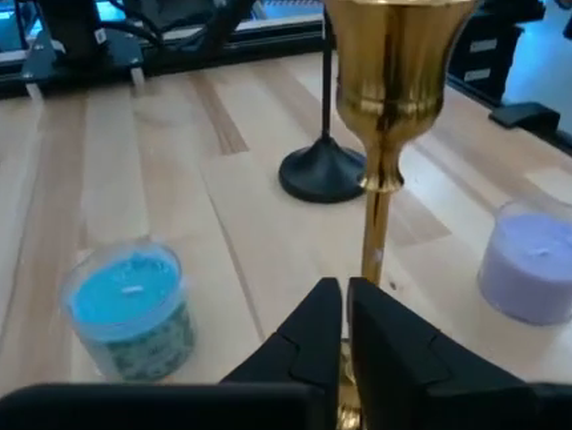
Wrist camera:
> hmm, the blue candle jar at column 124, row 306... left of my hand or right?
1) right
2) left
2
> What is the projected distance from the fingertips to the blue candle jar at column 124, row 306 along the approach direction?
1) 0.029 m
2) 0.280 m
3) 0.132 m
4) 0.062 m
4
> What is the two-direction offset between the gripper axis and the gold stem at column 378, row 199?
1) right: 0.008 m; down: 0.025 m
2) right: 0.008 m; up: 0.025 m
2
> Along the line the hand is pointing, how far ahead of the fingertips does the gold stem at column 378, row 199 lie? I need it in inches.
0.2 in
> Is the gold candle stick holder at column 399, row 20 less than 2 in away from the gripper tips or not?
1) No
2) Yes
1
